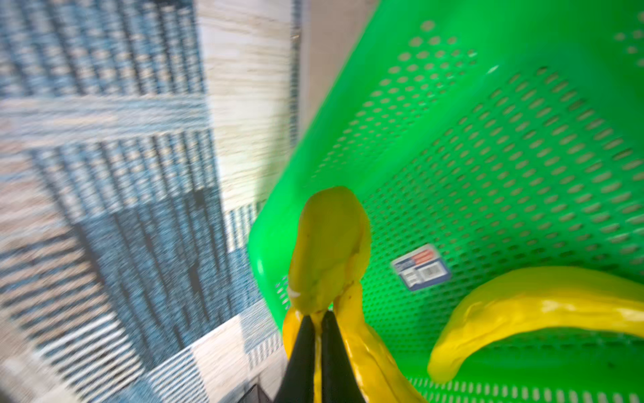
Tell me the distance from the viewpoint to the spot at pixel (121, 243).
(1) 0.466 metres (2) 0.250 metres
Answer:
(2) 0.250 metres
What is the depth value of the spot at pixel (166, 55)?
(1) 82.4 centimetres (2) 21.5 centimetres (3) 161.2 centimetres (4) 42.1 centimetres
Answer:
(2) 21.5 centimetres
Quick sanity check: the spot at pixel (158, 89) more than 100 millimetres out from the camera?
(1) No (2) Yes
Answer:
(2) Yes
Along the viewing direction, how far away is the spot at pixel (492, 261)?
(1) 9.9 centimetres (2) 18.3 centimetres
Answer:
(2) 18.3 centimetres
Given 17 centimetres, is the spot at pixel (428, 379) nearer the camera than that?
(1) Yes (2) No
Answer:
(2) No
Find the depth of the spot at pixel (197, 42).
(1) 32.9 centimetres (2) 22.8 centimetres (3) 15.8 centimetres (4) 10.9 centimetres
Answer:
(2) 22.8 centimetres
